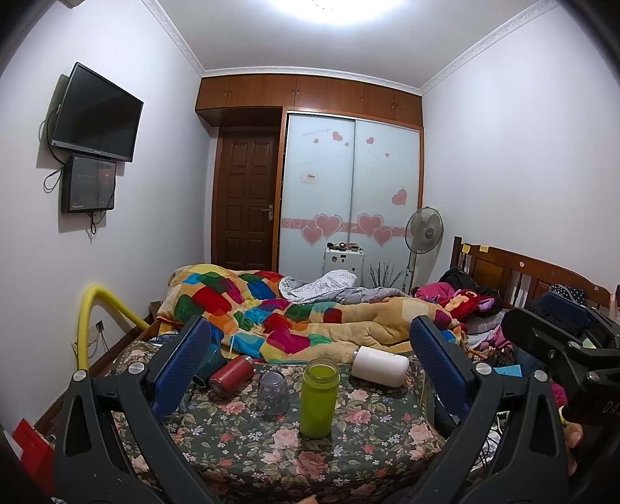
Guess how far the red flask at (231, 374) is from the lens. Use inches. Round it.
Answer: About 18 inches.
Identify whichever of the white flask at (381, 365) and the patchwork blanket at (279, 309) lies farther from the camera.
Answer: The patchwork blanket.
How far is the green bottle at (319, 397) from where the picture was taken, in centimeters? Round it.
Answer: About 33 centimeters.
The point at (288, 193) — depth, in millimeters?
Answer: About 2358 millimeters.
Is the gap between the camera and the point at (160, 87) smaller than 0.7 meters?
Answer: No.
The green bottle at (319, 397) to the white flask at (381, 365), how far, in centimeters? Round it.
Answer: About 23 centimeters.
